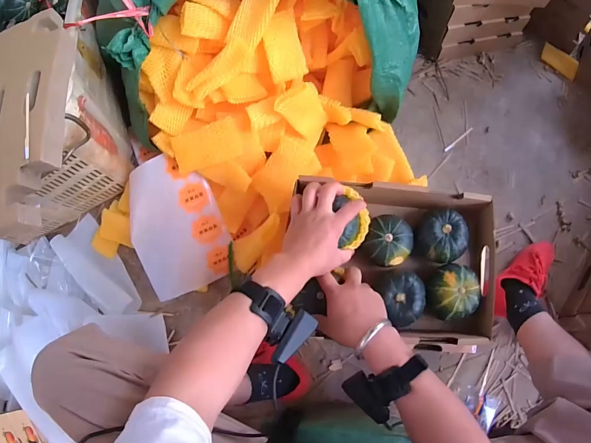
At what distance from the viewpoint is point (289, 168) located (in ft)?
1.95

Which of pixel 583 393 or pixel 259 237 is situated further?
pixel 259 237

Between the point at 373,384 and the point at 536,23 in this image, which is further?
the point at 536,23

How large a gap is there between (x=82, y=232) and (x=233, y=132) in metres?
0.46

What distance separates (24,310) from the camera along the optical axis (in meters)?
0.65

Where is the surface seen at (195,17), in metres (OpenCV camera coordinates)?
(-0.169, -0.338, 0.504)

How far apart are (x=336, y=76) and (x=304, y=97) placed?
160mm

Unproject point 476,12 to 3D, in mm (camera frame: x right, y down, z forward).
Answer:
(414, -482, 634)

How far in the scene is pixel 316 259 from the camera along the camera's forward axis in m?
0.43

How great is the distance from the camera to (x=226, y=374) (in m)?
0.33

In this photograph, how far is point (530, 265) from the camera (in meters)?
0.58

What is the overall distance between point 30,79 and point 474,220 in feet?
2.29

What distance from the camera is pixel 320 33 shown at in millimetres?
590

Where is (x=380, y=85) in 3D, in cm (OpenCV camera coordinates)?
(14.3, -23.1, 55.8)

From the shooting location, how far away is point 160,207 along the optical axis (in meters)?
0.65

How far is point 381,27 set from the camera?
47.5cm

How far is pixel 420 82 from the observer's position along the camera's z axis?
78.3 centimetres

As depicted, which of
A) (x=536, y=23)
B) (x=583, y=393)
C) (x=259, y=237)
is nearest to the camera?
(x=583, y=393)

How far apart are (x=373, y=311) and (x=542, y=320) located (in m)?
0.33

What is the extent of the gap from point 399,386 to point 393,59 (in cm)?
48.6

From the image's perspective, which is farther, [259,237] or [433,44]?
[433,44]

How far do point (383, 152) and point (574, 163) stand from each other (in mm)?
582

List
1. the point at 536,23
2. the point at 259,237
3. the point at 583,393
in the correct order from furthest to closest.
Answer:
1. the point at 536,23
2. the point at 259,237
3. the point at 583,393
